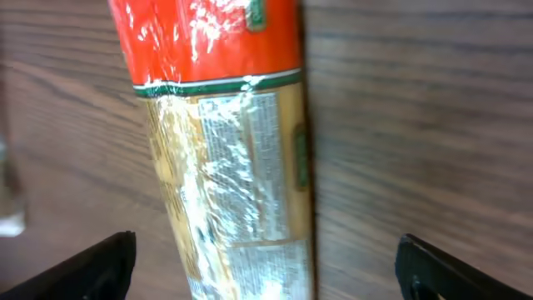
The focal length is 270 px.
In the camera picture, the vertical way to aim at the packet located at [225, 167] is up.
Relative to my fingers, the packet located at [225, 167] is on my left.
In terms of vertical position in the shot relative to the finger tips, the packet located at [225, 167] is further up.
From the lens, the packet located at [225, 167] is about 0.125 meters away.
